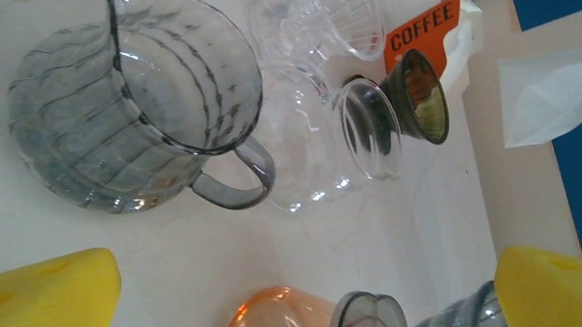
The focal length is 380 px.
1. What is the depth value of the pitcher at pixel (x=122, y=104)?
I'd say 5.7 in.
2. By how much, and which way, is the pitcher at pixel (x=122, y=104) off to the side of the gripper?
Should be 2.8 in to the left.
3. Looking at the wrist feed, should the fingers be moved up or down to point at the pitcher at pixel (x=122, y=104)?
Needs to go up.
